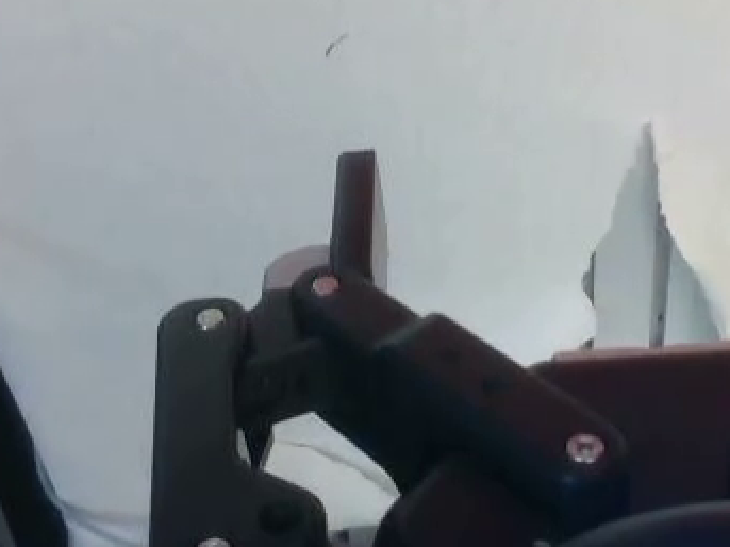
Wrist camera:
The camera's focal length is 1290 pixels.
distance from camera to the spot at pixel <697, 292> (millimeters)? A rough figure will do. Format: JSON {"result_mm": 674}
distance from camera to the spot at pixel <137, 514> (millimeters)? A rough figure will do. Format: JSON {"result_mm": 852}
distance from camera to the spot at pixel <303, 169> (millimeters)? A rough figure will do. Format: JSON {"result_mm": 661}
distance from camera to the spot at pixel <531, 20> (millimeters)? A rough figure will do. Format: JSON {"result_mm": 595}
distance from camera to the spot at pixel <522, 271> (millimeters)? A rough figure will do. Format: JSON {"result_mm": 690}
